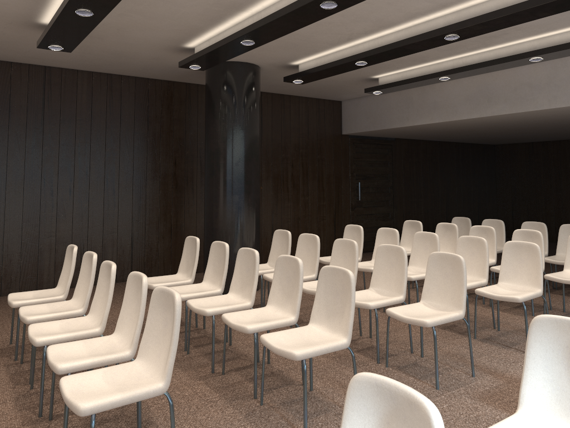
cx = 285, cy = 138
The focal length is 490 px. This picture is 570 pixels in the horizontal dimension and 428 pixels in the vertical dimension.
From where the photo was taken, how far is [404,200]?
11.0 meters

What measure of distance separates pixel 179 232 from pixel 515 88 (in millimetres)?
5573

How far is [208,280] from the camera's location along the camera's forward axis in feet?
16.1

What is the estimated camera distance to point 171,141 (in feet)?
26.1

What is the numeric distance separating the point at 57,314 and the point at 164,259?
3.96 m

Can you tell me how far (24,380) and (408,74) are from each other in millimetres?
5985

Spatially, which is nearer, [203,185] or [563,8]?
[563,8]

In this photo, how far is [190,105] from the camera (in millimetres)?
8189

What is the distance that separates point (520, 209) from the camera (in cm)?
1250

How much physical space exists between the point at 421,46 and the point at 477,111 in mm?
2812

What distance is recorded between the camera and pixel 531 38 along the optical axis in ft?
18.8

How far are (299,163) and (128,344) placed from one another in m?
6.50

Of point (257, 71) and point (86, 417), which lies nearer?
point (86, 417)

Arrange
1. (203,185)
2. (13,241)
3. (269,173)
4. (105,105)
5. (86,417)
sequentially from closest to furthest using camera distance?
(86,417) → (13,241) → (105,105) → (203,185) → (269,173)

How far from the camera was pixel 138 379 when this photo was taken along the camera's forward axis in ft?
8.48

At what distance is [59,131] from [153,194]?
1.68 meters

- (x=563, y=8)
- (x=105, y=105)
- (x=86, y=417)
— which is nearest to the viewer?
(x=86, y=417)

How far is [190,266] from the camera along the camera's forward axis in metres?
5.31

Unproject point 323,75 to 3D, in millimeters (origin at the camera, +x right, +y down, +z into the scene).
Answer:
(524, -854, 6613)

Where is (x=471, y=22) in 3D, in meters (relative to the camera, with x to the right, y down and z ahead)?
(1.73, -1.07, 4.52)

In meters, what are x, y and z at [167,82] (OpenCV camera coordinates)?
(-1.93, -0.91, 7.99)

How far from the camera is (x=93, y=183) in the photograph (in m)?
7.21

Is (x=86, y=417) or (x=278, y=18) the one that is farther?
(x=278, y=18)
